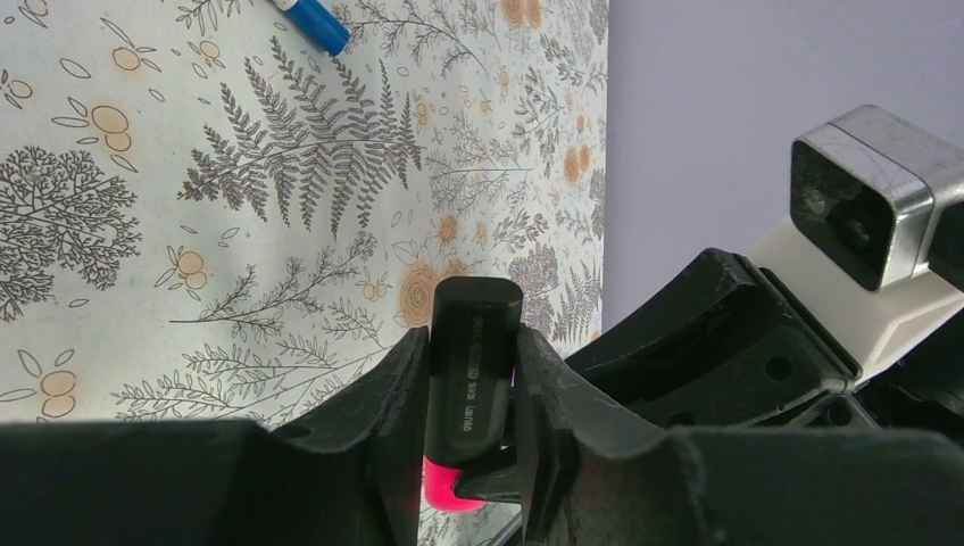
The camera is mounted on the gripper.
fingertips—the blue-capped pen distance, in centimeters? Answer in JSON.

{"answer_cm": 18.4}

Please say distance from gripper finger tip until the highlighter at (476, 312). Answer in centimeters. Answer in JSON.

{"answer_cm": 2.3}

